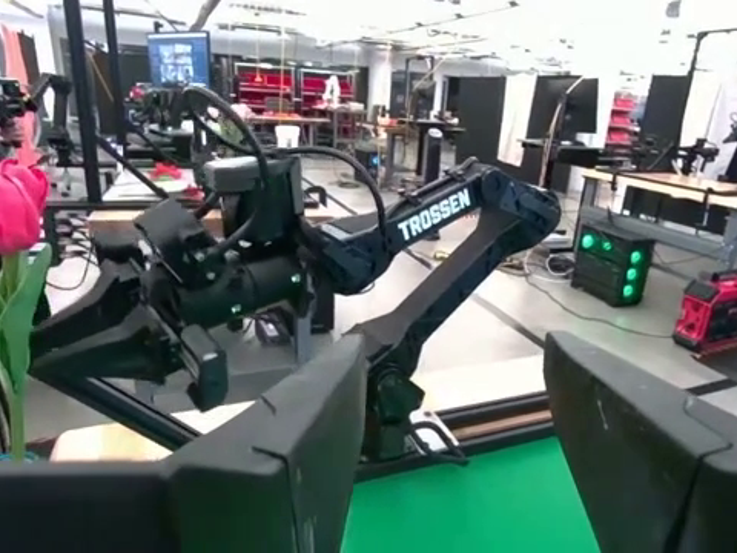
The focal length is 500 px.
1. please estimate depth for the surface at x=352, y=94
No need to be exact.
About 4.8m
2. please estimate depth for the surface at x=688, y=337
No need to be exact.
About 2.8m
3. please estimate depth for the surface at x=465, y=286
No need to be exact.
About 0.5m
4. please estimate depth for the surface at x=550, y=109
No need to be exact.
About 4.1m
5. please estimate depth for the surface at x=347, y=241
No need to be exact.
About 0.5m
